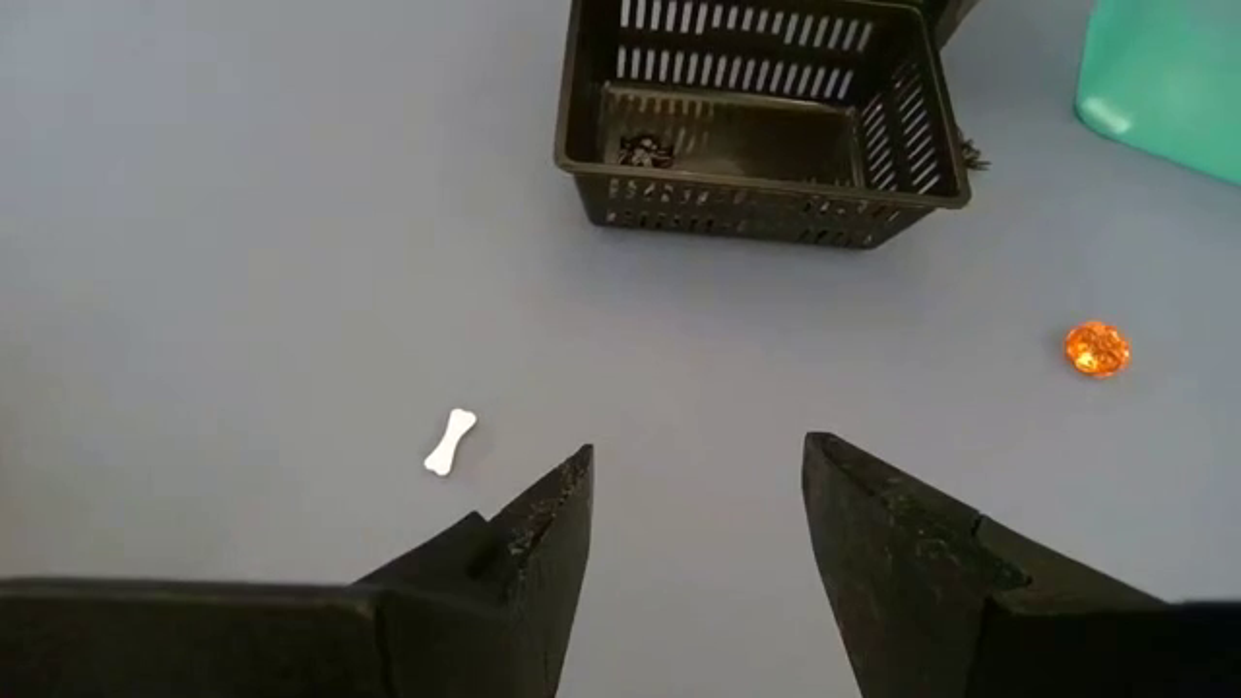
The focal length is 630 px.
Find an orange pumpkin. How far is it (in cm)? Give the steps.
Pixel: (1096, 349)
Endpoints: (1074, 328), (1118, 371)
Size in pixels = sqrt((1118 - 1074)**2 + (371 - 328)**2) = 62 px
True size ~ 2.4 cm
Distance = focal length * true size / size in pixels = 630 * 2.4 / 62 = 24.4 cm
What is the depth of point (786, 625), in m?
0.217
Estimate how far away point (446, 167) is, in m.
0.283
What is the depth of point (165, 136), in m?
0.278
